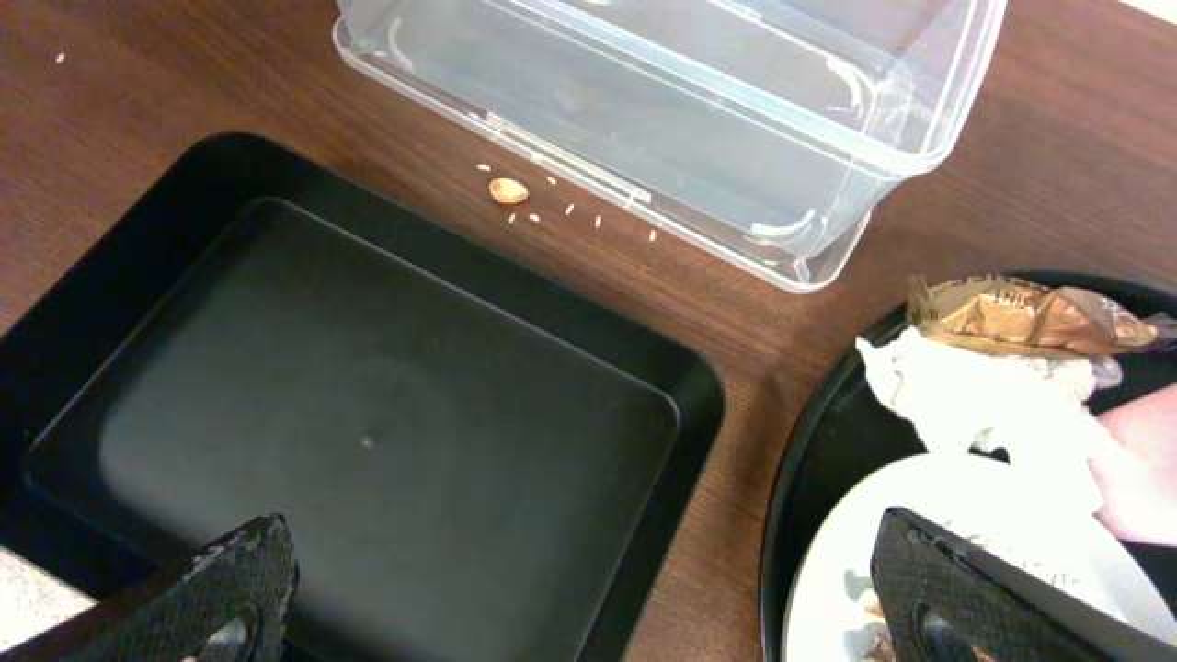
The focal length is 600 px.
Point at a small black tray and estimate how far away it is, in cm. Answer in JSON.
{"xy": [291, 357], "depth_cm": 28.1}
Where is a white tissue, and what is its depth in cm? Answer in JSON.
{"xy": [986, 403], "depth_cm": 27.3}
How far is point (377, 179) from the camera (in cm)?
32.3
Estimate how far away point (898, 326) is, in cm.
29.6
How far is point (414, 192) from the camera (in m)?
0.322
